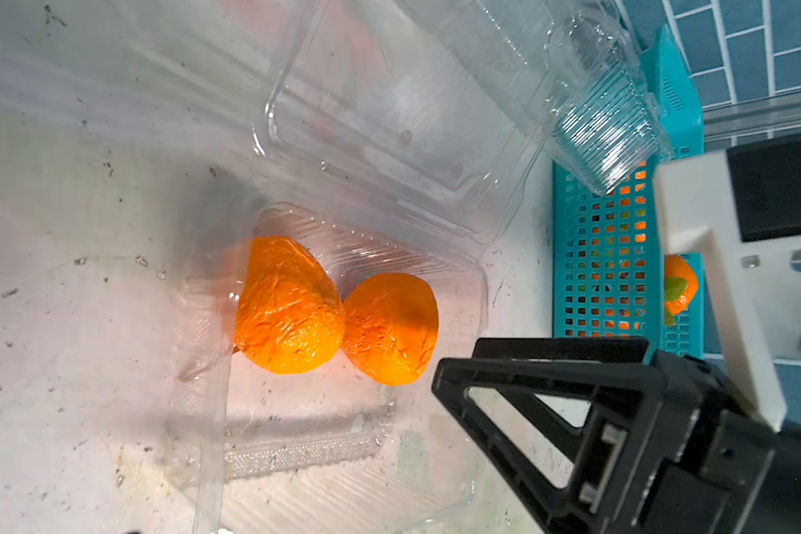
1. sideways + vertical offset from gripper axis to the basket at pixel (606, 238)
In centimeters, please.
To center the basket at pixel (606, 238) on the tool axis, the gripper moves 21.8 cm to the right and 8.9 cm down.
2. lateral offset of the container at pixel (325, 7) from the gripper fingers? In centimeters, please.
2.9 cm to the left to line up with the container at pixel (325, 7).
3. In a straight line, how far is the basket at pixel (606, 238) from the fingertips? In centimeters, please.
My estimate: 41.8 cm.
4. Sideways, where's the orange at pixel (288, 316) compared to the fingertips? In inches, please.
Should be 1.4 in to the left.
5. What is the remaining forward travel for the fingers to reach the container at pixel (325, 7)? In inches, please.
8.8 in in the pointing direction.
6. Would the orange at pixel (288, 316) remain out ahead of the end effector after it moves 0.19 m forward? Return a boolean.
False
